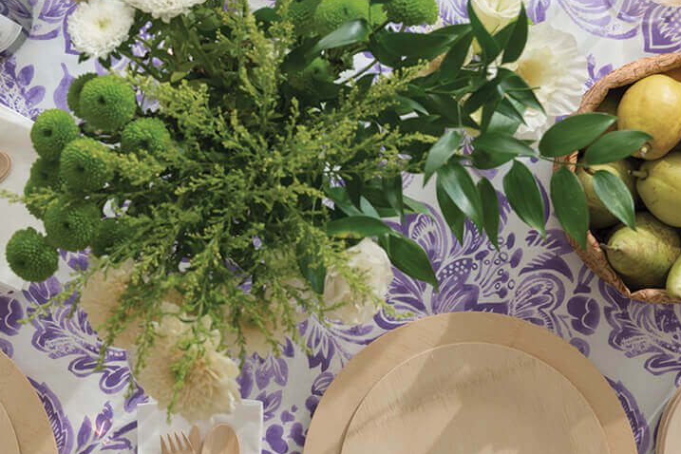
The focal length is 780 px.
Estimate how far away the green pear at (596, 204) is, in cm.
83.3
